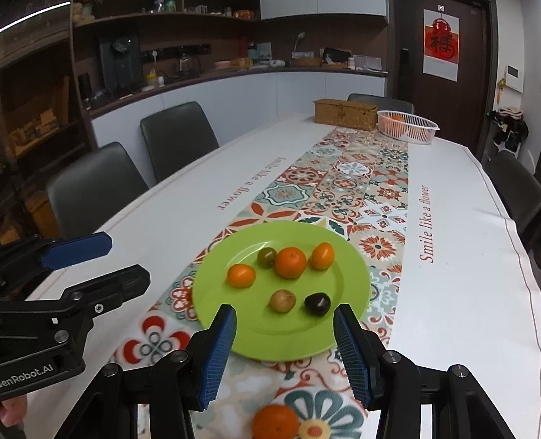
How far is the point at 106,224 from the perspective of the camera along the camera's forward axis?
18.34 inches

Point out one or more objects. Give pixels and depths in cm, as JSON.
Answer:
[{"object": "dark fruit", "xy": [317, 303], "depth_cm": 24.7}, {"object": "green plate", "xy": [278, 340], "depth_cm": 22.7}, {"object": "tan fruit", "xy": [282, 301], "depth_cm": 25.5}, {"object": "orange", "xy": [276, 425], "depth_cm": 14.2}]

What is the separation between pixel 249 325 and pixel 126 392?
20.3 centimetres

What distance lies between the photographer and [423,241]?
1.132ft

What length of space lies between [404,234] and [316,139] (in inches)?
20.20

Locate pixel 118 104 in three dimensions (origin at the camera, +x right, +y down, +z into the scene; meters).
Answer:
(-0.658, -0.511, 0.821)

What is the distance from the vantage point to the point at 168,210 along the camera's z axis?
486 millimetres

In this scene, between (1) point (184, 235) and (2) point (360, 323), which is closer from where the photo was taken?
(2) point (360, 323)

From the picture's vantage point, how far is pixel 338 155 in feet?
2.13

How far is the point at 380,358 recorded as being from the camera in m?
0.07

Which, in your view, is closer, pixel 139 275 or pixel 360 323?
pixel 139 275

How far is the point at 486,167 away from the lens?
1.42m

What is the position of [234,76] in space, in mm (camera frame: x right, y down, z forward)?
(-247, -948, 1405)

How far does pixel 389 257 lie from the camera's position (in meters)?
0.33

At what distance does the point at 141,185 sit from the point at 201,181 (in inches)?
17.38

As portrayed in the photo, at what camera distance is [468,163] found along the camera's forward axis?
64.2 cm

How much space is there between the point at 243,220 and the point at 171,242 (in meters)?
0.13
